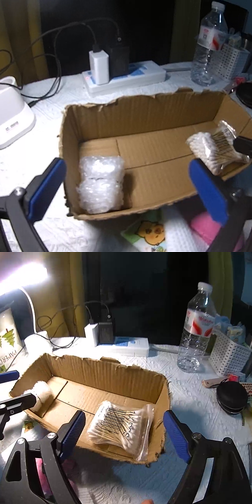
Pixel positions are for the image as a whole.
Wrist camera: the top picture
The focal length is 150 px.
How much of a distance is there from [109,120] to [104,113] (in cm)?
1.5

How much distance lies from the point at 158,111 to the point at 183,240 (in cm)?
17.2

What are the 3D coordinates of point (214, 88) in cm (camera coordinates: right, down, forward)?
(24.1, -9.8, 35.7)

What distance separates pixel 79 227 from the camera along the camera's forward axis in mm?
141

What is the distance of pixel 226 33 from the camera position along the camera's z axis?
0.259 m

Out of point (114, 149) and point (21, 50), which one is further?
point (21, 50)

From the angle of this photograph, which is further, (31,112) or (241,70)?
(241,70)

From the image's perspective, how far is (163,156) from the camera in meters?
0.213

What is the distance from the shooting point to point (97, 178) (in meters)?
0.150

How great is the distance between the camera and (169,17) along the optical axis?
71.6 centimetres

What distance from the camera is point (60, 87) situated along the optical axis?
317mm

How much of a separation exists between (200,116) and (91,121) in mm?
186

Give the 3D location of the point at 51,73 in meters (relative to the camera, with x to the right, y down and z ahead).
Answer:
(-0.282, -0.195, 0.500)

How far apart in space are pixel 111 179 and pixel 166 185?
0.256 feet

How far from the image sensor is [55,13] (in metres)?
0.424

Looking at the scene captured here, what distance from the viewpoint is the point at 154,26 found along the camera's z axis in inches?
28.48

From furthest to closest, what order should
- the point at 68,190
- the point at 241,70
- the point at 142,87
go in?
the point at 241,70 > the point at 142,87 > the point at 68,190

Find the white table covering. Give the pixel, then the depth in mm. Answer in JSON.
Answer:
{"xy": [10, 173], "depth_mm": 169}
